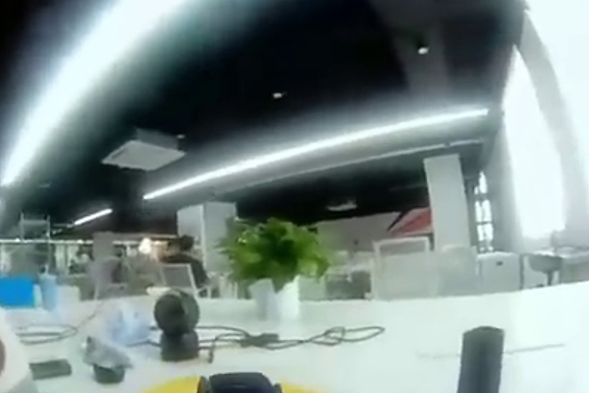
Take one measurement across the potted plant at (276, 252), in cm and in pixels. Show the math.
Physical size ≈ 24.6 cm
Edge pixels: (250, 293), (294, 225)
Apparent size = sqrt((294 - 250)^2 + (293 - 225)^2) = 81 px
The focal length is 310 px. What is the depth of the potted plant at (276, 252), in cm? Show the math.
Distance = focal length * physical size / apparent size = 310 * 24.6 / 81 = 94.1 cm
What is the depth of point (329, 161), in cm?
444.7
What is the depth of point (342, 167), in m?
4.586
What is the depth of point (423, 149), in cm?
407.8
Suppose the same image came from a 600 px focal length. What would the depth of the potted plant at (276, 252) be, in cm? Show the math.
Distance = focal length * physical size / apparent size = 600 * 24.6 / 81 = 182.2 cm
